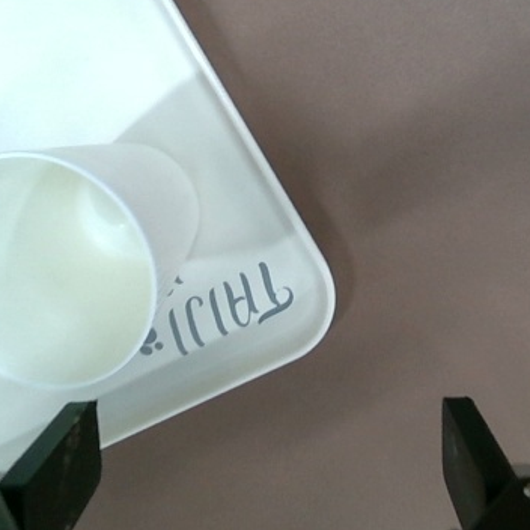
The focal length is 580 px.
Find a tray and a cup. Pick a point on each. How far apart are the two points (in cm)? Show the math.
Tray: pixel (32, 32), depth ≈ 24.3 cm
Cup: pixel (29, 280), depth ≈ 22.2 cm
Offset in the image plane ≈ 10.2 cm
Depth offset = 24.3 - 22.2 = 2.1 cm
Distance = sqrt(offset in the image plane^2 + depth offset^2) = sqrt(10.2^2 + 2.1^2) = 10.4 cm
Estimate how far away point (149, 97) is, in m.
0.245
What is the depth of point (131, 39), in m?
0.240
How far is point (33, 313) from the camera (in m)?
0.214
